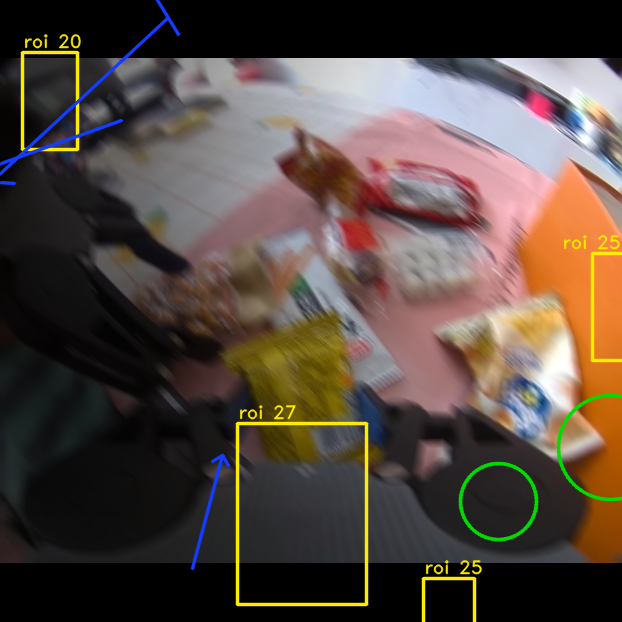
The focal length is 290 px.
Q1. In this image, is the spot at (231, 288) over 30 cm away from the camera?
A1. No

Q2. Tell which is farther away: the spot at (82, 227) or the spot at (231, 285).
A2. The spot at (231, 285)

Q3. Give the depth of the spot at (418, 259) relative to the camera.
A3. Approximately 20.5 cm

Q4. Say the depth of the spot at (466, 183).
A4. Approximately 26.3 cm

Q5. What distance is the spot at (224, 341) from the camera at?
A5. Approximately 19.2 cm

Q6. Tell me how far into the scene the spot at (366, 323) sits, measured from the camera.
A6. Approximately 18.8 cm

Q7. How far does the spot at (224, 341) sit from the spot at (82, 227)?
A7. Approximately 12.0 cm

